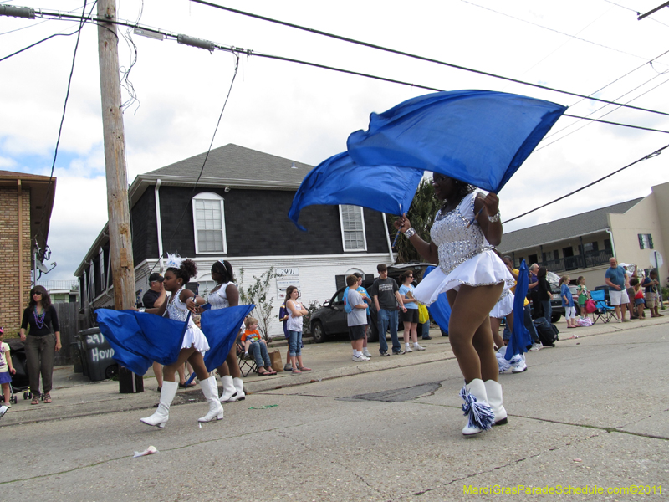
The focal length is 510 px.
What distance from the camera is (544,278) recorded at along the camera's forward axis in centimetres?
1012

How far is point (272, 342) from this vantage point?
18016 millimetres

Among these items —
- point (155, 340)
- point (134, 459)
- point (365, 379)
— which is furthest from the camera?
point (365, 379)

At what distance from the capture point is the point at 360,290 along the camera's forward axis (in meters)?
11.0

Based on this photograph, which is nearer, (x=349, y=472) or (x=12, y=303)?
(x=349, y=472)

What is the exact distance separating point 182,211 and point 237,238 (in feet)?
7.89

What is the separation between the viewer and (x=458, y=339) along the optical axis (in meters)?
3.41

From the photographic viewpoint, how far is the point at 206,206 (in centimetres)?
2034

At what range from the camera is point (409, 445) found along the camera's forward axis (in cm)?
332

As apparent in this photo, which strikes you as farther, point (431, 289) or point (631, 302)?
point (631, 302)

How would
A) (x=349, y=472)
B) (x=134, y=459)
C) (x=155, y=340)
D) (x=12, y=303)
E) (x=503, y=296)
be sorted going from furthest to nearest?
(x=12, y=303)
(x=503, y=296)
(x=155, y=340)
(x=134, y=459)
(x=349, y=472)

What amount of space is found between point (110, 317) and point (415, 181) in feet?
11.0

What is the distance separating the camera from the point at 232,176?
20.8 meters

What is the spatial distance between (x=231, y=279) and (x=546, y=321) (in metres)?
6.31

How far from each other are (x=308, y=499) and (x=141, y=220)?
1961 cm

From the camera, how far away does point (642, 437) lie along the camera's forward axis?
307cm

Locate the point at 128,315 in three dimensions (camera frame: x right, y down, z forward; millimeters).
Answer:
(-2083, 655, 5121)

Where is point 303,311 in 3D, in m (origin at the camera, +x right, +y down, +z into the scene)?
(-0.58, 1.16, 9.71)

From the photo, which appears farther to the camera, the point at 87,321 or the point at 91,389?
the point at 87,321

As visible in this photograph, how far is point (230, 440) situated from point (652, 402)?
10.9 ft

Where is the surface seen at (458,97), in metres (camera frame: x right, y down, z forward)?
(0.90, -1.11, 3.68)

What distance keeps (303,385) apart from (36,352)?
4144mm

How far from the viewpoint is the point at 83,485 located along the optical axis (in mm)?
3170
